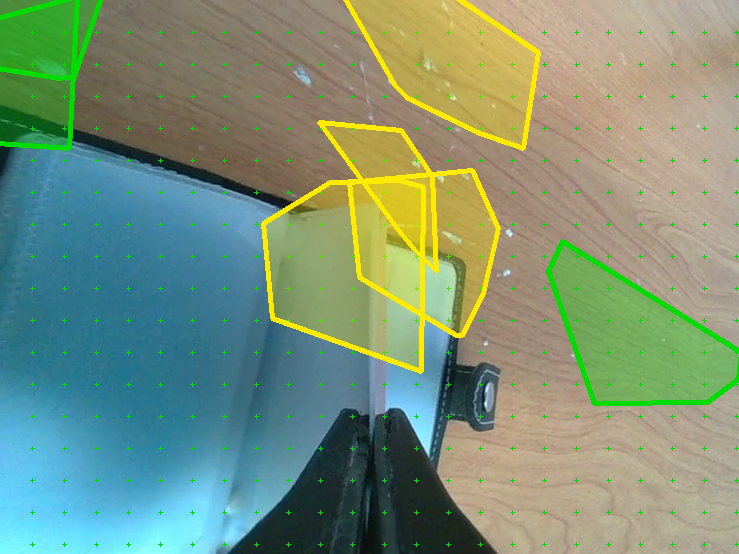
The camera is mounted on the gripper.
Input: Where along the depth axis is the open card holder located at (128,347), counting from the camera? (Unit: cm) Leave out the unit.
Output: 10.4
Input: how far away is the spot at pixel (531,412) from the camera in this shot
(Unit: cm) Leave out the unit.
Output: 20.8
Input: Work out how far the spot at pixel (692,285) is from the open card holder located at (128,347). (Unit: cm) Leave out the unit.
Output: 33.8
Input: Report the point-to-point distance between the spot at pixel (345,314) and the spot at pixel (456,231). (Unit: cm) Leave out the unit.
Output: 8.5
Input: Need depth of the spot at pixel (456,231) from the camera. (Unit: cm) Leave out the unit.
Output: 18.3
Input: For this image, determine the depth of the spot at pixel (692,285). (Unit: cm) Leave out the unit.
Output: 30.2
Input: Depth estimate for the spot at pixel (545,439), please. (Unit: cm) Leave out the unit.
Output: 21.3
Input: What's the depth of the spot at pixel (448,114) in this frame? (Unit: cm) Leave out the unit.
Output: 18.1
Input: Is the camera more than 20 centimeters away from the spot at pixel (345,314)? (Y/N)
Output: N.
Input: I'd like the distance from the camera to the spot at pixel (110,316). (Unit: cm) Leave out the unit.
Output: 10.2
